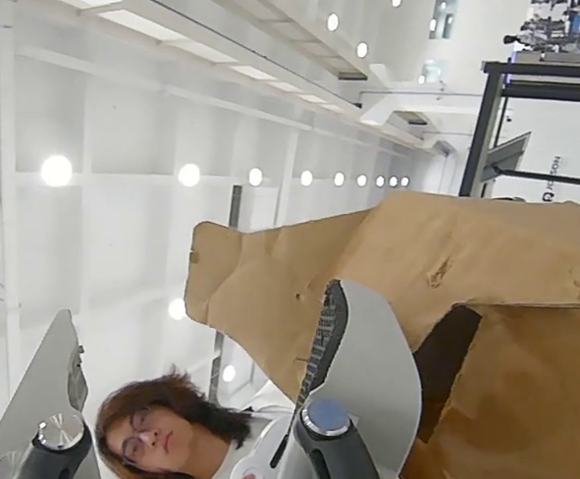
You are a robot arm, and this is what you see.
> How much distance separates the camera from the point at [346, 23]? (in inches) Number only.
235.2
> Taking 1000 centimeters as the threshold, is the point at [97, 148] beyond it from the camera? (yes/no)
no
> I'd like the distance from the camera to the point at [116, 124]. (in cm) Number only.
462.3
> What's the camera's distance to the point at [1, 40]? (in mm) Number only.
3633
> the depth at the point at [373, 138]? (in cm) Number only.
722.6
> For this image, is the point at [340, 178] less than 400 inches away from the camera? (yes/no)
yes
